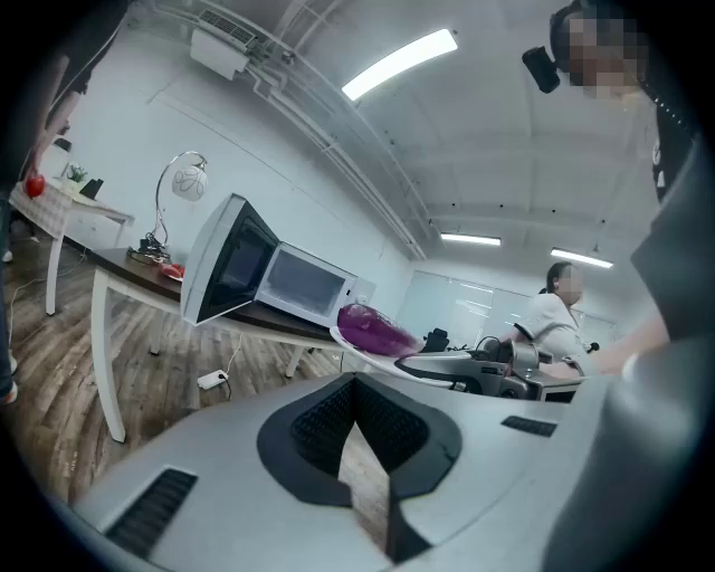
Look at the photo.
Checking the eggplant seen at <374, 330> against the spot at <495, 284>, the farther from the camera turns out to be the spot at <495, 284>.
